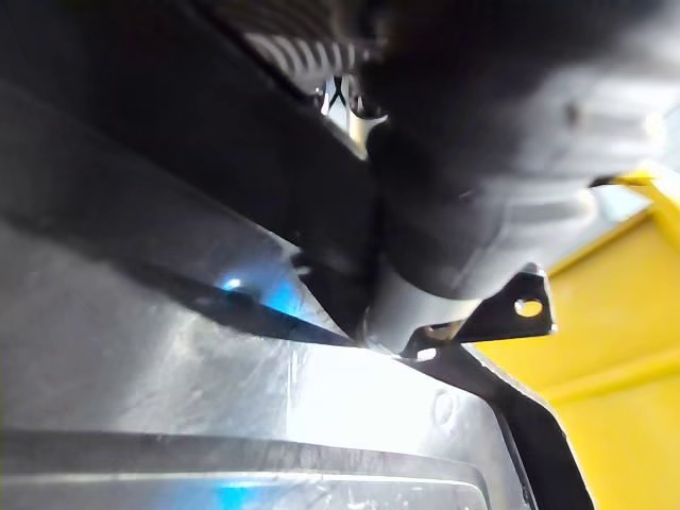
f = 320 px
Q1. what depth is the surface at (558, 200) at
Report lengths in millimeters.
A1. about 65mm

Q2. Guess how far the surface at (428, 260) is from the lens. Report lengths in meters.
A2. about 0.085m

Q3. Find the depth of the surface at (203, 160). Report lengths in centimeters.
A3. about 10.4cm

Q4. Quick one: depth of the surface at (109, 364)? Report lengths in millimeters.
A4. about 99mm

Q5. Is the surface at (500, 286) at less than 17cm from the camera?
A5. yes

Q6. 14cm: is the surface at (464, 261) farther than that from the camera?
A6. no

